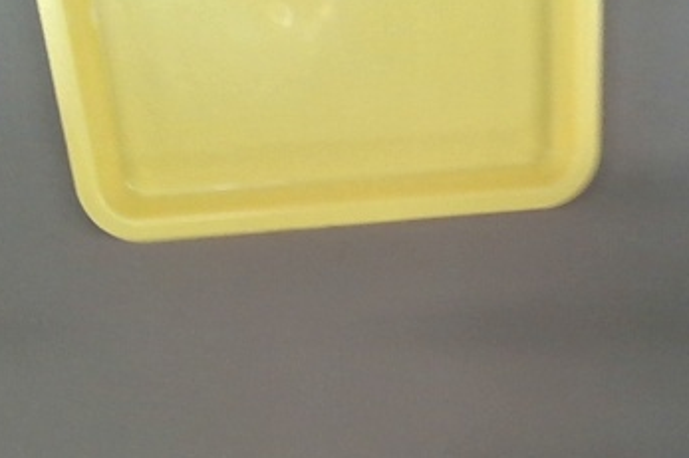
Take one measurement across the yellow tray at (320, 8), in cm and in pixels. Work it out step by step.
Actual span ≈ 33.5 cm
Opposite edges: (42, 19), (598, 19)
Apparent span = 598 − 42 = 556 px
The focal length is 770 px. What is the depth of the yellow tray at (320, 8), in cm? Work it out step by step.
Depth = focal length × actual span ÷ apparent span = 770 × 33.5 ÷ 556 = 46.4 cm
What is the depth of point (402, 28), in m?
0.490
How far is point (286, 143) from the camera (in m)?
0.511
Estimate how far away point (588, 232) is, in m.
0.540
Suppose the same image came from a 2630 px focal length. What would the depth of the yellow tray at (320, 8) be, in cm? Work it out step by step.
Depth = focal length × actual span ÷ apparent span = 2630 × 33.5 ÷ 556 = 158.5 cm
